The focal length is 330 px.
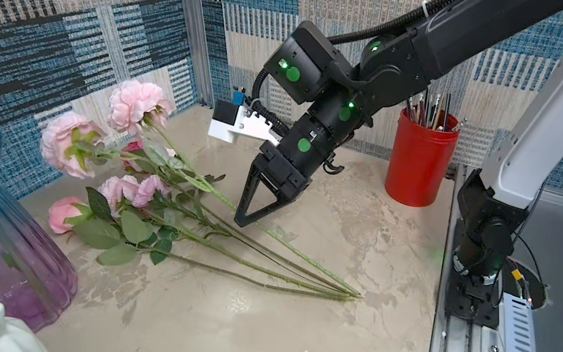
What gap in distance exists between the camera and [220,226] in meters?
0.558

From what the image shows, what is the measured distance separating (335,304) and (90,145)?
39.4cm

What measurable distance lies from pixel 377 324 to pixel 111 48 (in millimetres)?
745

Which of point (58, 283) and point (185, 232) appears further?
point (185, 232)

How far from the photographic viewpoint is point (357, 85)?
36.5cm

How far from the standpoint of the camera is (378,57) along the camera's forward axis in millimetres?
344

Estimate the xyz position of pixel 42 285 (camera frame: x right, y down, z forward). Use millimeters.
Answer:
(-274, 121, 416)

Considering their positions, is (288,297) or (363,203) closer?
(288,297)

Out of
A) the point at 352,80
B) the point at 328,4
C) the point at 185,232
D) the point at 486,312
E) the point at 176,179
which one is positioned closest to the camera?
the point at 352,80

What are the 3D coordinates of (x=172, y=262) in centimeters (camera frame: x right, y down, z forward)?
(-16.1, 12.4, 51.9)

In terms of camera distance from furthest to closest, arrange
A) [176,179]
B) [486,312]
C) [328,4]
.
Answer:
[328,4], [176,179], [486,312]

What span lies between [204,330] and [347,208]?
12.49 inches

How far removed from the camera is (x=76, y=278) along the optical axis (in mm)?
478

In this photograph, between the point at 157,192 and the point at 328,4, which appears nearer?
the point at 157,192

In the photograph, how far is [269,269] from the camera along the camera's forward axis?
0.504 m

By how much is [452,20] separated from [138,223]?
19.91 inches

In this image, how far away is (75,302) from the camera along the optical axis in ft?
1.537

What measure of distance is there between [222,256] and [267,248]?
71mm

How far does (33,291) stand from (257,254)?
0.270 metres

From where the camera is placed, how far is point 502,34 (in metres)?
0.287

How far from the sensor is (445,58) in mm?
311

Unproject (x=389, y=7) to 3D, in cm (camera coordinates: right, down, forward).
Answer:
(22.2, -31.9, 65.5)

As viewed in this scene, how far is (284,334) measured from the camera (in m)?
0.418
